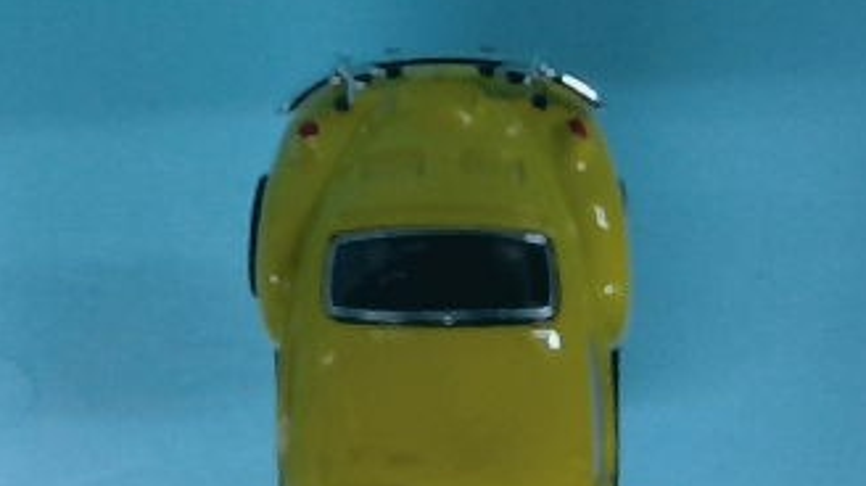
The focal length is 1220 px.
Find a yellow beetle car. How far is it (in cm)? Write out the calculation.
Pixel: (439, 244)
Opposite edges: (278, 412), (616, 412)
Size in pixels = 616 - 278 = 338 px
Physical size ~ 4.0 cm
Distance = focal length * physical size / size in pixels = 1220 * 4.0 / 338 = 14.4 cm
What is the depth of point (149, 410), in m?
0.22
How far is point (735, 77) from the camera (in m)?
0.21
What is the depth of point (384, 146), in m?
0.15
